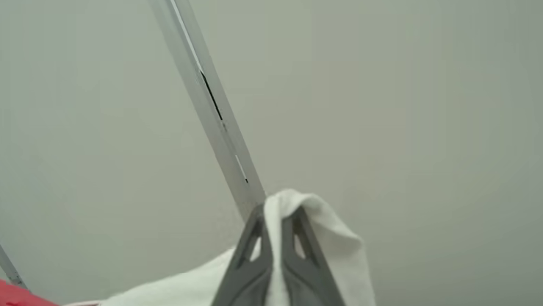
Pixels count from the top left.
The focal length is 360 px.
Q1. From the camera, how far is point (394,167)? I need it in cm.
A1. 55.0 cm.

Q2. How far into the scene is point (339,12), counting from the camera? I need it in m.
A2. 0.513 m.

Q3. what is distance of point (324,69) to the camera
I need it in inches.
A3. 21.5 in.

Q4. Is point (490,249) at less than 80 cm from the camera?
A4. Yes.

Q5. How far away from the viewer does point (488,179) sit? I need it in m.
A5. 0.511 m.

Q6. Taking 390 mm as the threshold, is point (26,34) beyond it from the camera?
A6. Yes.

